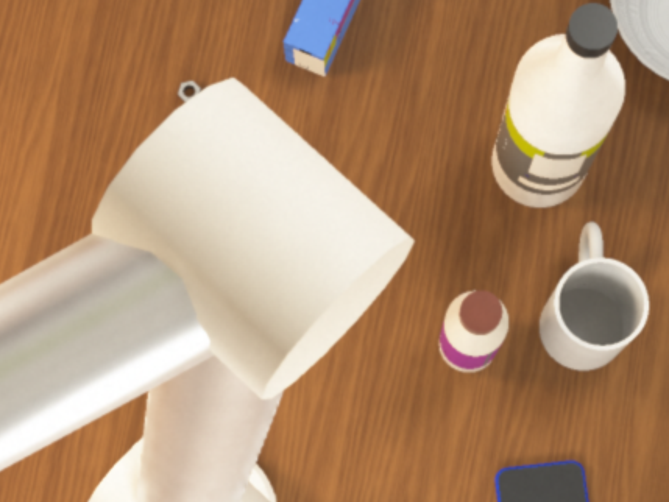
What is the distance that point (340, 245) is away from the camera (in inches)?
23.94

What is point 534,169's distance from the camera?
116.8 cm

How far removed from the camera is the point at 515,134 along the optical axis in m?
1.136

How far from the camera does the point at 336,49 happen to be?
1289 millimetres

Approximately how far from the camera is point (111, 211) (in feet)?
2.052

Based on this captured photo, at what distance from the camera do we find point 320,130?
1.283 m

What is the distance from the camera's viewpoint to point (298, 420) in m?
1.231

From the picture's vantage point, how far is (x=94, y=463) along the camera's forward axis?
1227mm
